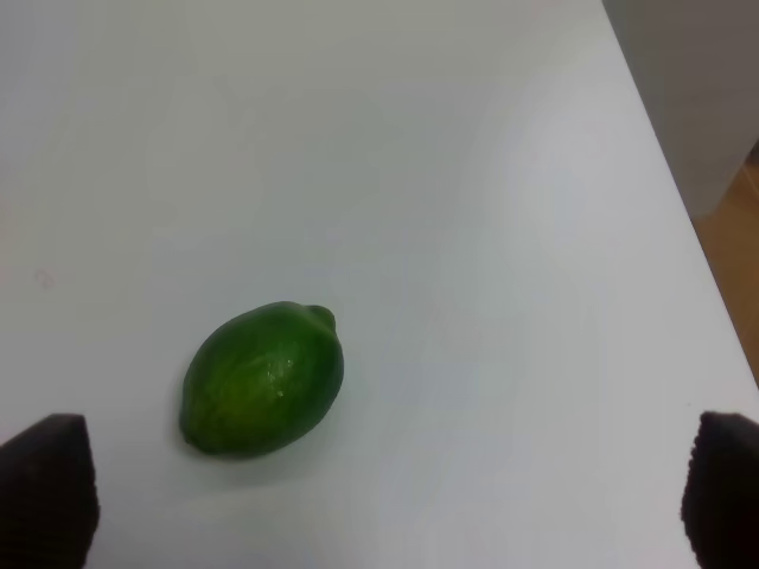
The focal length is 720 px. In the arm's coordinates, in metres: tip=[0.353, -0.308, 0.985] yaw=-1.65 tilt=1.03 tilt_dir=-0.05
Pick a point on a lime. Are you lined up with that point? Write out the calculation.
Lime: at (262, 377)
Where the gripper would land if it went straight down: below the image
Gap right in the image: about -0.060 m
Gap up in the image: about 0.118 m
Image right, in the arm's axes = (cos(yaw), sin(yaw)) = (cos(-1.65), sin(-1.65)) = (-0.079, -0.997)
Image up, in the arm's axes = (-sin(yaw), cos(yaw)) = (0.997, -0.079)
Move = gap right * image right + gap up * image up = -0.060 * (-0.079, -0.997) + 0.118 * (0.997, -0.079) = (0.122, 0.050) m
Target = tip + move = (0.353, -0.308) + (0.122, 0.050) = (0.475, -0.258) m
Distance to move = sqrt(0.122^2 + 0.050^2) = 0.132 m
Lined up (within 0.02 m)? 0.132 >= 0.02, so no
